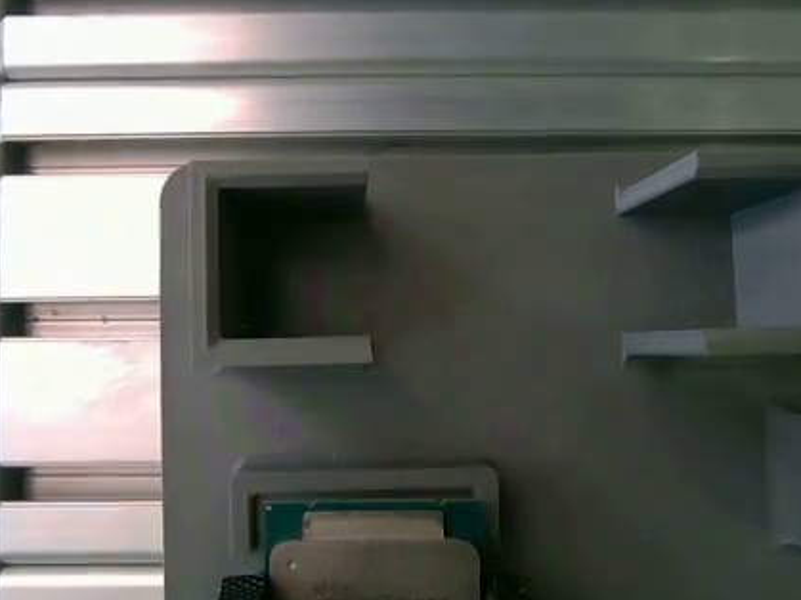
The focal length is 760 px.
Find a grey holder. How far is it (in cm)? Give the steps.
Pixel: (798, 213)
Edges: (743, 157), (750, 354)
Apparent span = √((750 - 743)² + (354 - 157)²) = 197 px
True span ≈ 3.7 cm
Distance from the camera = focal length × true span / apparent span = 760 × 3.7 / 197 = 14.3 cm
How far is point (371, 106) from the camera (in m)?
0.186
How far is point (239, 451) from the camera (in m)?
0.175
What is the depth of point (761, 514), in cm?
17.5
